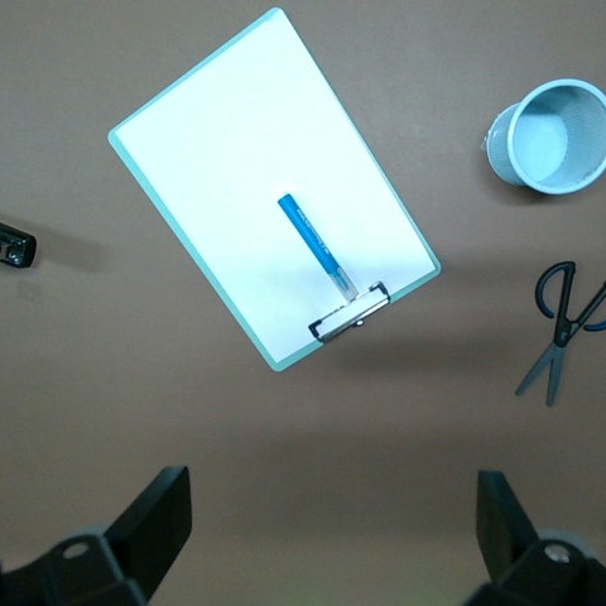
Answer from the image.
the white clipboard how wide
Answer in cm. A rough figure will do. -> 22 cm.
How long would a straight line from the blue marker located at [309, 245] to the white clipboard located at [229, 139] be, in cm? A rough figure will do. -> 14 cm.
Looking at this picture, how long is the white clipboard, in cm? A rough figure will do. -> 31 cm.
